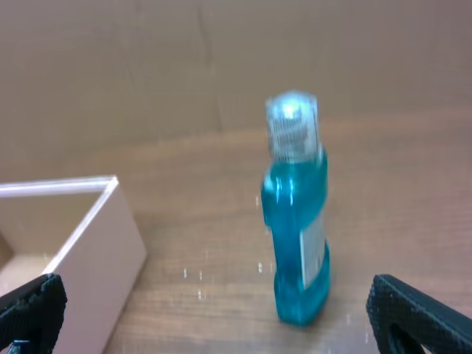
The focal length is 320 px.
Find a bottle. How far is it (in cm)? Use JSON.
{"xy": [295, 181], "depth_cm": 19.3}
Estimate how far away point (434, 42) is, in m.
0.49
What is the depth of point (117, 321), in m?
0.29
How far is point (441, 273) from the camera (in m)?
0.27
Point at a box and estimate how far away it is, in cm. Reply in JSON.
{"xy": [12, 232], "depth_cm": 37.7}
